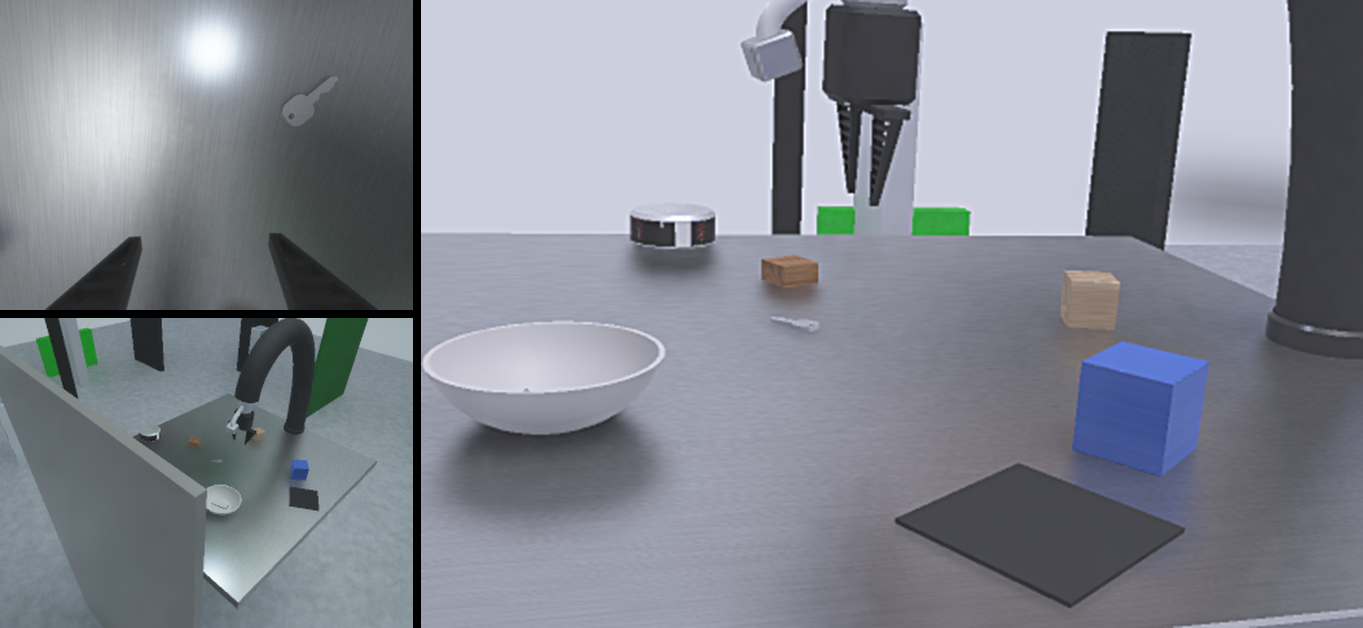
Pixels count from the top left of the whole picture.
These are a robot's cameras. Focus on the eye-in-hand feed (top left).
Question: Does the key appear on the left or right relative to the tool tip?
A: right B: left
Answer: A

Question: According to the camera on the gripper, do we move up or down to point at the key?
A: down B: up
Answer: B

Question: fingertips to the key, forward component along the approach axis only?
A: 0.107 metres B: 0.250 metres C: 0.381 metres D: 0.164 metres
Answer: A

